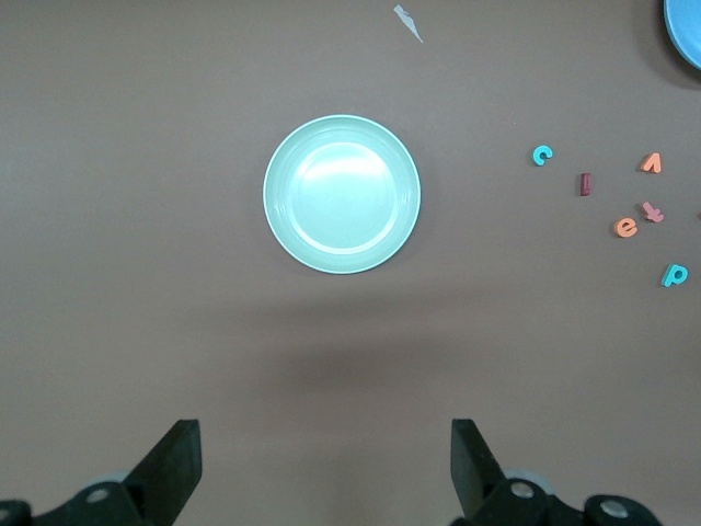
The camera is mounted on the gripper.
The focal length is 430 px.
The straight-line distance between the gripper tips and the plate at [342, 189] is 0.42 m.
